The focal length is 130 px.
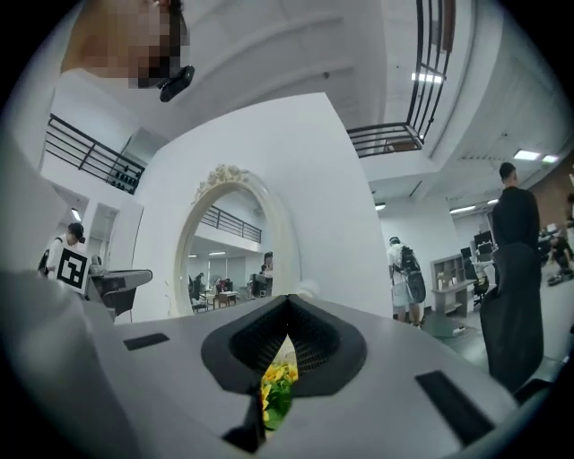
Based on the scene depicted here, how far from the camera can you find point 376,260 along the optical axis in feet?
0.88

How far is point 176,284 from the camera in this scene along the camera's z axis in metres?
0.42

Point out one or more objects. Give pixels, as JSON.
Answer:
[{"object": "person", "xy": [516, 270]}]

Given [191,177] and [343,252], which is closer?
[343,252]

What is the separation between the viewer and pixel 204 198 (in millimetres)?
492

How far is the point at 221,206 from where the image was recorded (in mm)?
488

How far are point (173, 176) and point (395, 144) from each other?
3.25m

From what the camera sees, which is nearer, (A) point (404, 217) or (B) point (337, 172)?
(B) point (337, 172)

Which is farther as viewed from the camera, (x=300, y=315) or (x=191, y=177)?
(x=191, y=177)

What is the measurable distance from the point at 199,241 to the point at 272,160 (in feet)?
1.40

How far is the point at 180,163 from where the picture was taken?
82.0cm

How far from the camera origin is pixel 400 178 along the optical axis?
163.4cm

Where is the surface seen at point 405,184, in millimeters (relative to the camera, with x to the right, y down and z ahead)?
(1989, -758, 1814)

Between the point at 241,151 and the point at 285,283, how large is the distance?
1.856 ft

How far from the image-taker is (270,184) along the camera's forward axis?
0.41 metres

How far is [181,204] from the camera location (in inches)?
23.02

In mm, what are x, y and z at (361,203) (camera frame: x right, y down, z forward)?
(185, -63, 315)

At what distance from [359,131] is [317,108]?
2.42 metres
